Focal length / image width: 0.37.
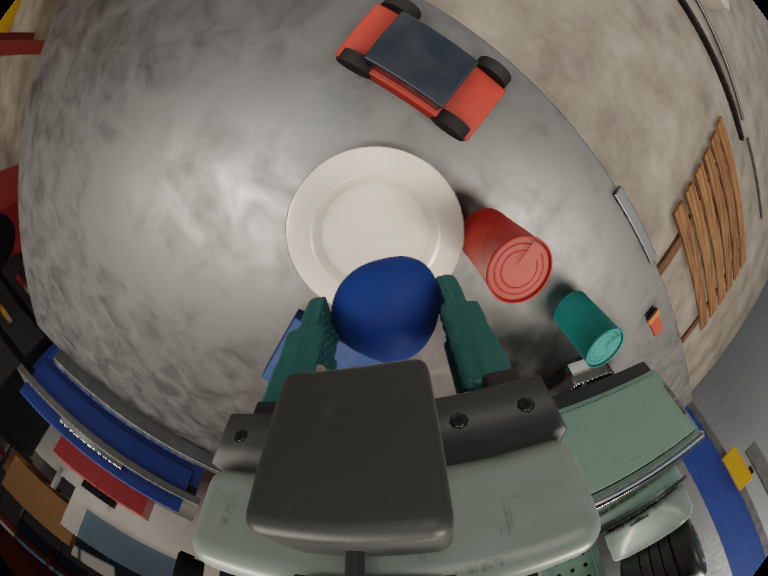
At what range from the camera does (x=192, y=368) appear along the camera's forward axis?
0.387 m

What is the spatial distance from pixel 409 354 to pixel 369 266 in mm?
50

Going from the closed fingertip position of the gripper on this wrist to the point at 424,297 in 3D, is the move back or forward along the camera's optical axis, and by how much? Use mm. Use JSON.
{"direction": "back", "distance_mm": 26}

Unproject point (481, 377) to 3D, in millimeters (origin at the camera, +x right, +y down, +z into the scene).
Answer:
(31, 29, 84)

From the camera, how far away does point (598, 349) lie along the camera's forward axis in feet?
0.870

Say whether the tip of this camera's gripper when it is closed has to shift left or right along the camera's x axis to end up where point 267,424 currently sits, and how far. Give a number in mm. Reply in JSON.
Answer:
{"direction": "left", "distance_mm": 34}

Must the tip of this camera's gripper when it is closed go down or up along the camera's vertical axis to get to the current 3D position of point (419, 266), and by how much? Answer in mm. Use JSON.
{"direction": "up", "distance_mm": 22}

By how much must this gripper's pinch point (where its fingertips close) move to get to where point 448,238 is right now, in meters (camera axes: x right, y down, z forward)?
(0.064, -0.060, 0.117)

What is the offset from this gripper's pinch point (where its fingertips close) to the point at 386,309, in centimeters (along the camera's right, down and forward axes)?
(0.1, -0.1, -3.0)

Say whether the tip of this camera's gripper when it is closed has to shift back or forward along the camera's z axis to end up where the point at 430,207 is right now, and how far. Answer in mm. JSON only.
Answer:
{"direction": "forward", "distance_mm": 103}

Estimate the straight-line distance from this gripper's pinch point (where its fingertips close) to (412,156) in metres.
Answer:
0.153

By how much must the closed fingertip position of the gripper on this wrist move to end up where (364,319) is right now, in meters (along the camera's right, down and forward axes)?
(-0.009, 0.004, -0.026)

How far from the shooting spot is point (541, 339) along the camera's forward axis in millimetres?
364

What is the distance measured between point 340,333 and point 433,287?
0.053m

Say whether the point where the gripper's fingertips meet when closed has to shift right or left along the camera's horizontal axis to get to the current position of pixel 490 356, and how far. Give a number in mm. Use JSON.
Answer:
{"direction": "right", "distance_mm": 36}

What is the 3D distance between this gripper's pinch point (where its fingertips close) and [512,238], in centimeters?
11.5

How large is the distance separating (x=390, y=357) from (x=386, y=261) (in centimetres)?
4.9

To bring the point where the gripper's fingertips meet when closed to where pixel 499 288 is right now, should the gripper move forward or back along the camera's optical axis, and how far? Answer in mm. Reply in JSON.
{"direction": "forward", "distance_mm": 62}

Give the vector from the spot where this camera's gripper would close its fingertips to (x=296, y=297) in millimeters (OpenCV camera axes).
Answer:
(-103, 0, 164)

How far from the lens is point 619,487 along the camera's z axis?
0.189 m
